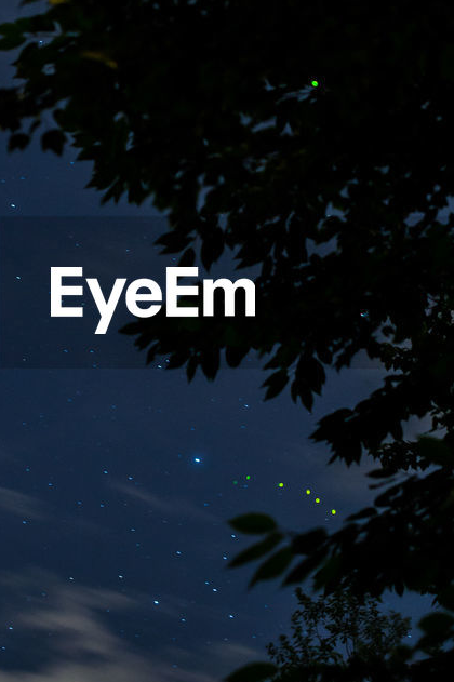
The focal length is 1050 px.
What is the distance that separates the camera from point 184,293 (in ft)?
22.0

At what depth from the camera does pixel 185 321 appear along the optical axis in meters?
6.26

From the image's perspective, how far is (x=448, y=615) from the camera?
12.8 feet

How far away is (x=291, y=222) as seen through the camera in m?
6.69

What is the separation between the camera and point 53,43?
4.51 meters

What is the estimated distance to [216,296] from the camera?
6543 millimetres

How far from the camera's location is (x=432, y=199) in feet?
23.5

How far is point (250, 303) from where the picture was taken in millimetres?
6410
